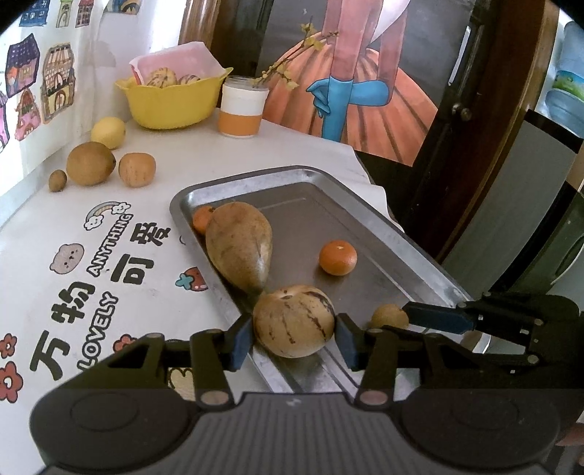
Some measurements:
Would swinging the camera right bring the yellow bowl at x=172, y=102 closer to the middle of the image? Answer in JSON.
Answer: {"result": "no"}
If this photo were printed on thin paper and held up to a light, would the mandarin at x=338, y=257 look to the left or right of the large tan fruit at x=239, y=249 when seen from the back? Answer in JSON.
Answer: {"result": "left"}
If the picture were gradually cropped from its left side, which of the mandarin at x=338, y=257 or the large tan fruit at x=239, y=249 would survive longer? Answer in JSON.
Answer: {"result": "the mandarin"}
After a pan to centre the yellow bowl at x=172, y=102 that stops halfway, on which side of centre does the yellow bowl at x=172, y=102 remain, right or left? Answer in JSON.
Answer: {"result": "left"}
